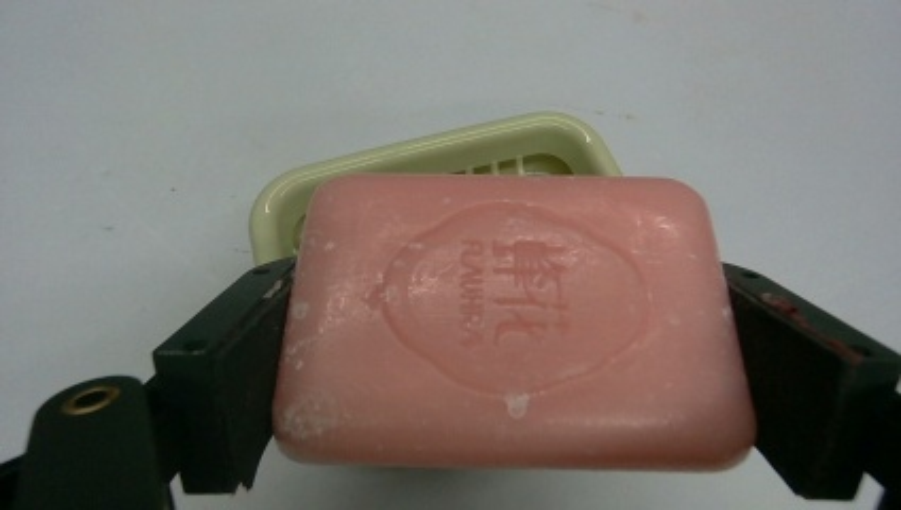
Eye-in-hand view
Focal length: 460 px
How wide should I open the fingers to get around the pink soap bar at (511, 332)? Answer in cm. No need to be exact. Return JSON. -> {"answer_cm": 5}
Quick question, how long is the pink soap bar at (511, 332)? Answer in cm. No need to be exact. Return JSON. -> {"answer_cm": 7}
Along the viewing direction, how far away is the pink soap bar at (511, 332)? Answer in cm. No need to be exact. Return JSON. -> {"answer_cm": 7}
